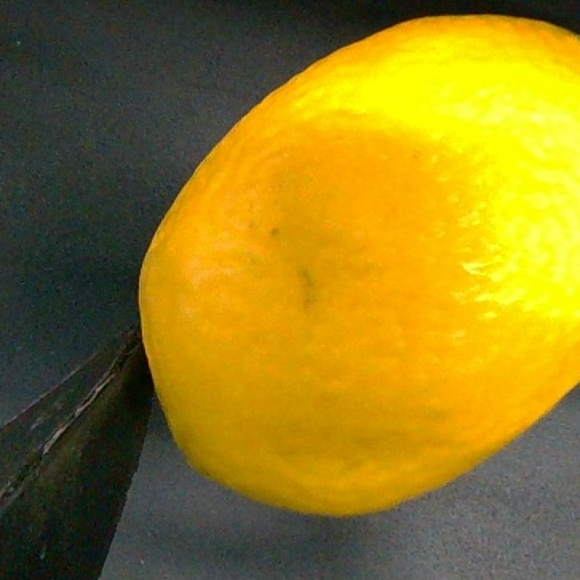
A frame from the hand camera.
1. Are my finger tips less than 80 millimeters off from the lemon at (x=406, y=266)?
yep
